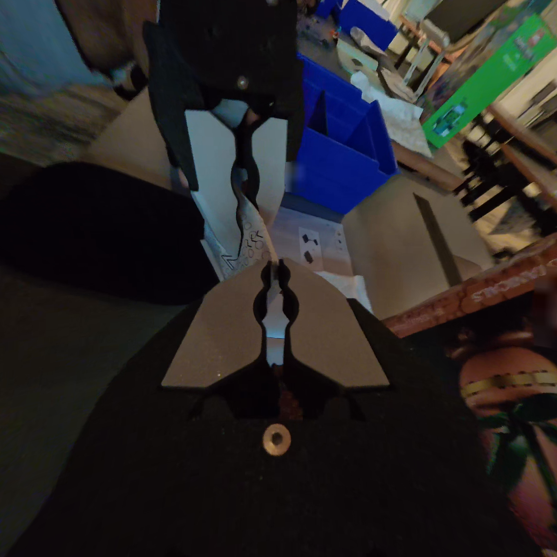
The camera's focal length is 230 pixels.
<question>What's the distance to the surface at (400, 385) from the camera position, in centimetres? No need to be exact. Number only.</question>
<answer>6</answer>
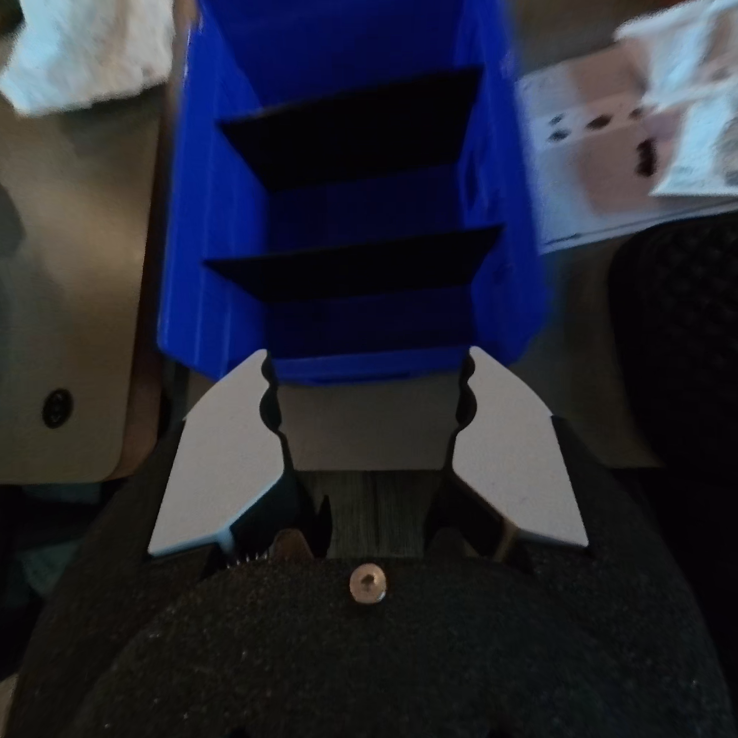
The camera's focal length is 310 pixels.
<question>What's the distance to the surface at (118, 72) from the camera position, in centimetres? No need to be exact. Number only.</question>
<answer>31</answer>
